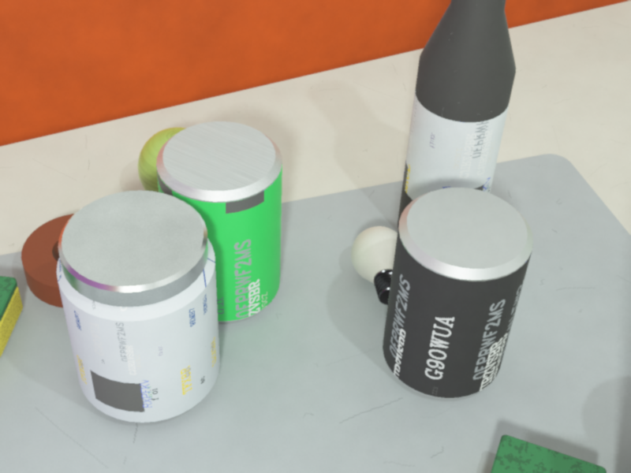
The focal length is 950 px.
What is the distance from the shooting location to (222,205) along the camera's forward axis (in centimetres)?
53.4

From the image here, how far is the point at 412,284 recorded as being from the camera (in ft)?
1.696

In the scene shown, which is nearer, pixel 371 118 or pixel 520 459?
pixel 520 459

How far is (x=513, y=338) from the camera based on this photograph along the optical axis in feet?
1.991

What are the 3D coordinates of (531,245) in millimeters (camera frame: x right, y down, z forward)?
(117, 5, 514)

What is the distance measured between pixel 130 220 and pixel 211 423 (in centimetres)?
13.1

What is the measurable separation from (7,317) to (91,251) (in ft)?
0.409

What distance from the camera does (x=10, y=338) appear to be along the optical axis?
23.25 inches

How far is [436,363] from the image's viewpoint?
544 millimetres

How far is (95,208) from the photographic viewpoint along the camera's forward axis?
20.23 inches

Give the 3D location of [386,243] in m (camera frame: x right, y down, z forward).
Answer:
(0.046, 0.004, 0.615)

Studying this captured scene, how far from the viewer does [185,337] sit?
0.507 m

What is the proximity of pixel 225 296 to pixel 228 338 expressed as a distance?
0.099ft

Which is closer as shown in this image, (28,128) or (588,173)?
(588,173)

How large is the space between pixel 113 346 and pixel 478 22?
27.6 centimetres

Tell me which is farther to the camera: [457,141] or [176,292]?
[457,141]

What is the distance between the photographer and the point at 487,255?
1.649ft
